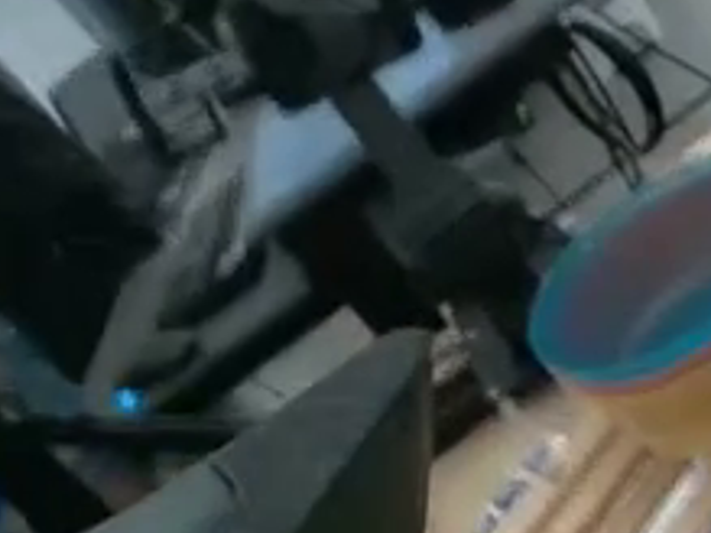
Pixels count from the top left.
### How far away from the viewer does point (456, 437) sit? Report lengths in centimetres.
84.5 cm.

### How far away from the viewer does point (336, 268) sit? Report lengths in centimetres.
118.8 cm.

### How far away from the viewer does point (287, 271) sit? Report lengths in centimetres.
123.3 cm.

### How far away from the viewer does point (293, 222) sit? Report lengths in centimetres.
117.1 cm.

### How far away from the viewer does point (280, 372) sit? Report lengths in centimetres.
122.5 cm.

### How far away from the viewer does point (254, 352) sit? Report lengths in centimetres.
119.9 cm.

